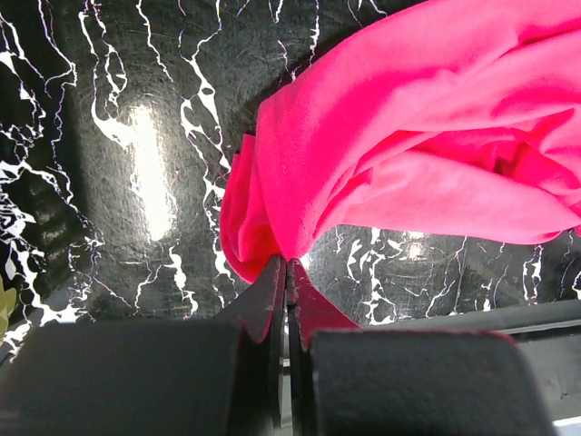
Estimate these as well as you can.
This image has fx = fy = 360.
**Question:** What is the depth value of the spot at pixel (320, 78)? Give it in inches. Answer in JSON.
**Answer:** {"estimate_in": 8.1}

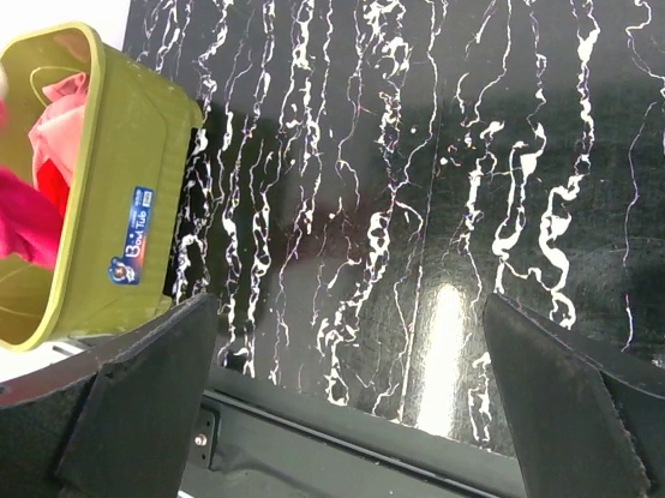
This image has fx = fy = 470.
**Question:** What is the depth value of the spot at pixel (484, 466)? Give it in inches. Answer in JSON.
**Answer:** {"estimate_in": 15.8}

